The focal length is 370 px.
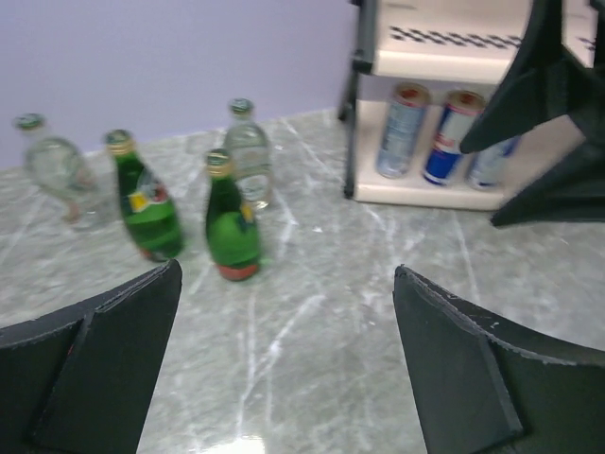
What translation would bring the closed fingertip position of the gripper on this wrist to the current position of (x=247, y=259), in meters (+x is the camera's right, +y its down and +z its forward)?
(-0.060, 0.019, 0.300)

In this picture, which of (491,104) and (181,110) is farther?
(181,110)

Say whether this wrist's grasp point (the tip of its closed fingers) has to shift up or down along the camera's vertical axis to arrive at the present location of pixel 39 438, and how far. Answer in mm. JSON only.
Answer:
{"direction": "down", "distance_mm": 24}

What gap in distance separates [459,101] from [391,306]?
0.284 metres

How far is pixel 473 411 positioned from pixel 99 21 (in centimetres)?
63.7

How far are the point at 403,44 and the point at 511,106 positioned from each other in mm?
199

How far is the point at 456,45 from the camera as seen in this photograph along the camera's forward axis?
0.432 metres

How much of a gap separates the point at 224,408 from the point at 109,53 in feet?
1.715

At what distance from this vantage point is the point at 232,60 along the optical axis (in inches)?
24.21

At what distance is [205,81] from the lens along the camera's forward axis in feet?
2.060

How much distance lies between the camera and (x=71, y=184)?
0.470 meters

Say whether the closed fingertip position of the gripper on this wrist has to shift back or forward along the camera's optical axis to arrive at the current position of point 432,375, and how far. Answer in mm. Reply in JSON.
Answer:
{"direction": "back", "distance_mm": 44}

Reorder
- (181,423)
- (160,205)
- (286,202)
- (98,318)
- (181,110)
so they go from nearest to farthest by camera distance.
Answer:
(98,318) < (181,423) < (160,205) < (286,202) < (181,110)

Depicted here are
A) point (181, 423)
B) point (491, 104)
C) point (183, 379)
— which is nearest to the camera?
point (491, 104)

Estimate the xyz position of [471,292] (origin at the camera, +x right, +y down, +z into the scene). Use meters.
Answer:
(0.223, 0.083, 0.482)

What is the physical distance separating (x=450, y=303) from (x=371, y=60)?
37.3cm

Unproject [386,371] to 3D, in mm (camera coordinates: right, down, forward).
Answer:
(96, 160, 416)

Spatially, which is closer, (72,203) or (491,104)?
(491,104)

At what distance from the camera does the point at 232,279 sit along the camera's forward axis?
0.478 m

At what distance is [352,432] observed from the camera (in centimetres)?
37.6

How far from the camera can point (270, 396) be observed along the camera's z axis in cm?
39.6

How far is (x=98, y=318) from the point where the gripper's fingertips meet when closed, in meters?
0.074

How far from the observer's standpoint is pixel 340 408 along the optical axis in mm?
391

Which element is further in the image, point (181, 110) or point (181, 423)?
point (181, 110)

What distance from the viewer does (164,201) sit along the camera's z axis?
43.9 centimetres

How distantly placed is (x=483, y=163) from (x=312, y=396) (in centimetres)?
39.9

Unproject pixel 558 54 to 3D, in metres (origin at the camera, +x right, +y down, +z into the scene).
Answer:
(0.172, -0.117, 0.244)
